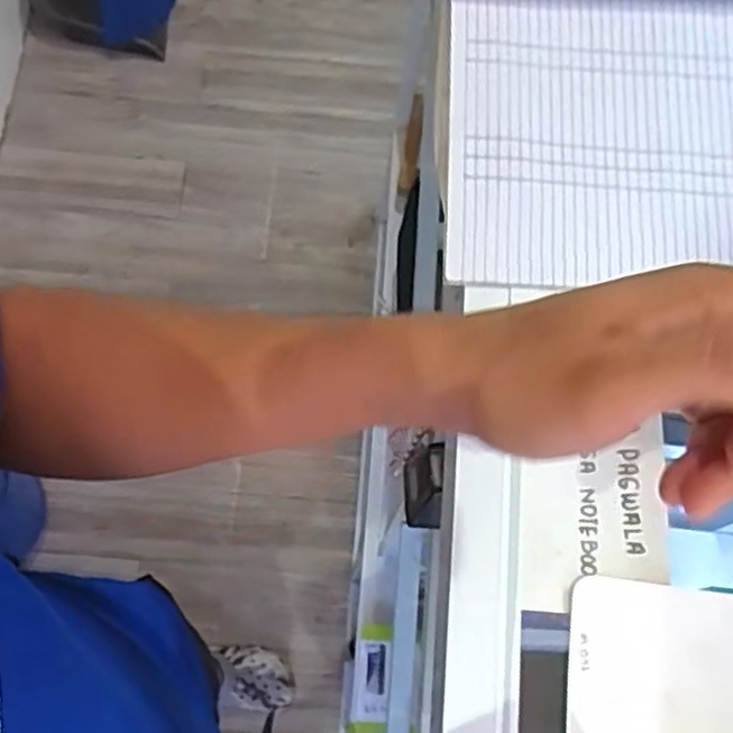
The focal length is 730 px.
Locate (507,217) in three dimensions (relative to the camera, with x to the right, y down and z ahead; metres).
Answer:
(0.077, -0.077, 0.451)

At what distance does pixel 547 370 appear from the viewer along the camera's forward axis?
23.6cm

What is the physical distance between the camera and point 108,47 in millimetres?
1818

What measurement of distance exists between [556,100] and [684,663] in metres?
0.32

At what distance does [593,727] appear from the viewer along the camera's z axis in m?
0.33

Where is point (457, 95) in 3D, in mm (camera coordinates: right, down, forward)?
(48, -148, 471)

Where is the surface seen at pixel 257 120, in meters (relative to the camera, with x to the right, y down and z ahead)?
(-0.268, -0.534, 1.817)

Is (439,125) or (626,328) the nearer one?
(626,328)

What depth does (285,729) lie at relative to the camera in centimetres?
125.2

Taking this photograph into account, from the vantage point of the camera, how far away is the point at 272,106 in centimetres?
184.6

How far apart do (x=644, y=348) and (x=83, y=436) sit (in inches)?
10.14

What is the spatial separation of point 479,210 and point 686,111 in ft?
0.45

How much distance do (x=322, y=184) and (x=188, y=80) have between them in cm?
40.1

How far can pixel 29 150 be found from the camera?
1.68 metres

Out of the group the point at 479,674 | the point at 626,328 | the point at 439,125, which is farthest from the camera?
the point at 439,125

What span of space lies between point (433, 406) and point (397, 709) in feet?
2.10

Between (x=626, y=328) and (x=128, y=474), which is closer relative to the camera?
(x=626, y=328)

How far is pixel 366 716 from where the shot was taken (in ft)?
3.17

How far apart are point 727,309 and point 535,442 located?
2.64 inches

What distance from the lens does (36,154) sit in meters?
1.68

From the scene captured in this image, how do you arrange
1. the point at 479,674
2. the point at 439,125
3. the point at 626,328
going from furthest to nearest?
1. the point at 439,125
2. the point at 479,674
3. the point at 626,328

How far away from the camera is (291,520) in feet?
4.58
